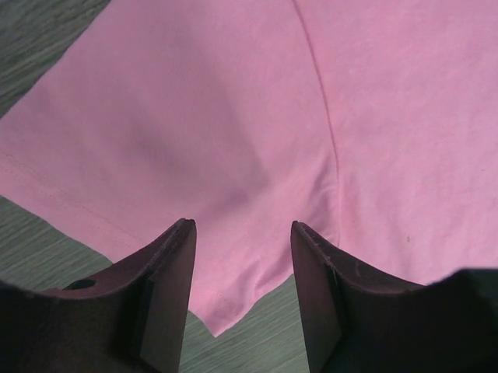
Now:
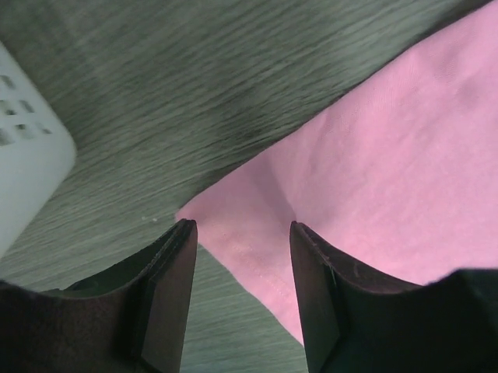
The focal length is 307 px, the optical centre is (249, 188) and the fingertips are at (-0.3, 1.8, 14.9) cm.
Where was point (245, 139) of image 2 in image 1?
[10, 65]
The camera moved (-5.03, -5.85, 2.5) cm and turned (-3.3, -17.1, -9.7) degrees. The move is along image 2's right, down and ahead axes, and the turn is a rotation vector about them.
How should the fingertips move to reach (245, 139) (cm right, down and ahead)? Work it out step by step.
Same point in image 1: (10, 65)
Lens distortion: small
With the camera's turn undone = (10, 65) rotated by (3.3, 17.1, 9.7) degrees = (149, 38)
Disparity in y = 38 - 139 = -101 px
Pixels from centre = 38 - 188 = -150 px
Depth = (focal length * move down - pixels from centre * move ahead) / disparity = (307 * (-5.85) - (-150) * 2.5) / (-101) = (-1795.95 - (-375)) / (-101) = -1420.95 / (-101) = 14.1 cm
Right of the camera = (x - centre x) * depth / focal length = (245 - 249) * 14.1 / 307 = -0.2 cm
Down from the camera = (y - centre y) * depth / focal length = (139 - 188) * 14.1 / 307 = -2.3 cm
From the fingertips = (right, down, depth) - fingertips = (-0.2, -2.3, 14.1) - (-0.3, 1.8, 14.9) = (0.1, -4.1, -0.8) cm
Would closing now pinch that exact spot? no
